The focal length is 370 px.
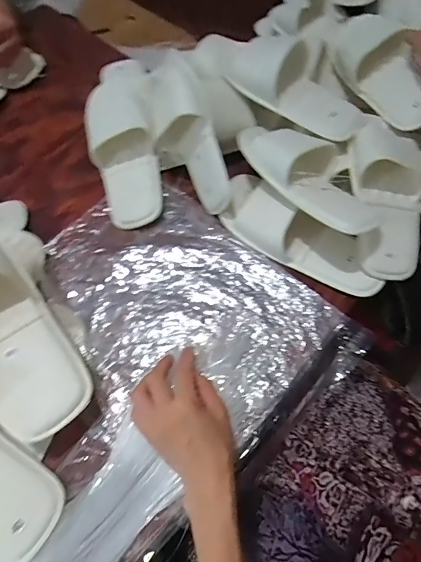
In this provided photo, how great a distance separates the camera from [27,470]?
38.5cm

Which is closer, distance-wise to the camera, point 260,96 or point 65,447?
point 65,447

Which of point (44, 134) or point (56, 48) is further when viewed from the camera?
point (56, 48)

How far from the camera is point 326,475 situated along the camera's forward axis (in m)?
0.445

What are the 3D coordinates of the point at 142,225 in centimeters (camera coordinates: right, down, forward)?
(-9.8, -8.0, 54.3)

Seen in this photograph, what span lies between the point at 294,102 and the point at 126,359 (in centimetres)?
40.3

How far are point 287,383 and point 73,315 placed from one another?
10.82 inches

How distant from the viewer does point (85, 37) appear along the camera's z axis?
75.7 cm

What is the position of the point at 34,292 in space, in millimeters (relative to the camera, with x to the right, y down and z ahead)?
(-198, 13, 435)

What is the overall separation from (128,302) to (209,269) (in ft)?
0.375

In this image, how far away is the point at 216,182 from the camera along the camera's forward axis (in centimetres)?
51.0

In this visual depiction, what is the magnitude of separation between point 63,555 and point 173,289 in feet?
0.963

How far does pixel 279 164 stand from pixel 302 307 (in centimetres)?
18.8

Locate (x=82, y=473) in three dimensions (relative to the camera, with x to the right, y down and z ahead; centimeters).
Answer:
(-13.2, 19.9, 40.4)

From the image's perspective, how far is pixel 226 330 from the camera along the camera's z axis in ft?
1.534

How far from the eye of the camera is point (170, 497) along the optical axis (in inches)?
15.59

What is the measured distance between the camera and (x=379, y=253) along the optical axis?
18.06 inches

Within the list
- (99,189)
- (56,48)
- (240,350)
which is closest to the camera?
(240,350)

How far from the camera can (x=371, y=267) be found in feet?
1.510

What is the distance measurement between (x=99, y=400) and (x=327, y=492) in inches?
11.06

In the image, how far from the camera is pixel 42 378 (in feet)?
1.318

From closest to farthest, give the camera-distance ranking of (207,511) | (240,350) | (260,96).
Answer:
(207,511) < (240,350) < (260,96)

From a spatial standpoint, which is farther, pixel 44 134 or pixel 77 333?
pixel 44 134
